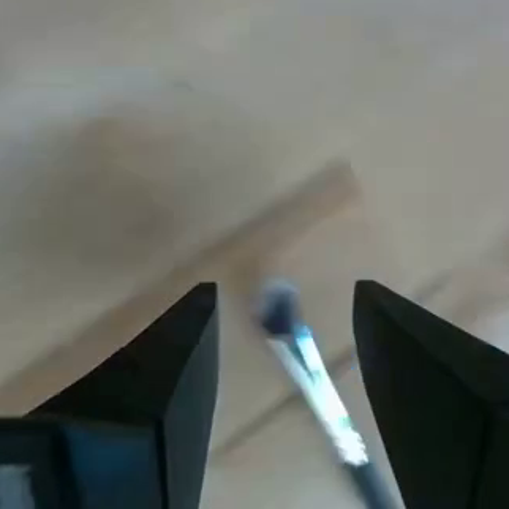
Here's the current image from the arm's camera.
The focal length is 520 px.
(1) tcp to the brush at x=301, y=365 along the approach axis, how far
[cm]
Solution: 1.5 centimeters
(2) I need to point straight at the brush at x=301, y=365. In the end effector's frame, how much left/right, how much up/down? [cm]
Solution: 0.4 centimeters to the right, 2.6 centimeters down
